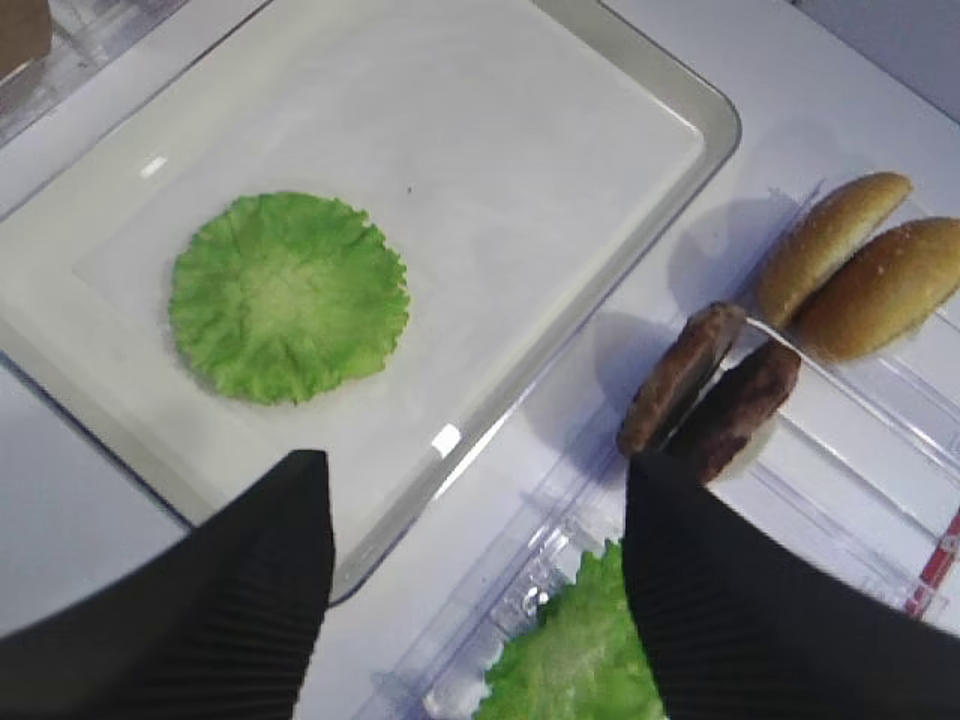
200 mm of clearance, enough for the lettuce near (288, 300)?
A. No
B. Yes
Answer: B. Yes
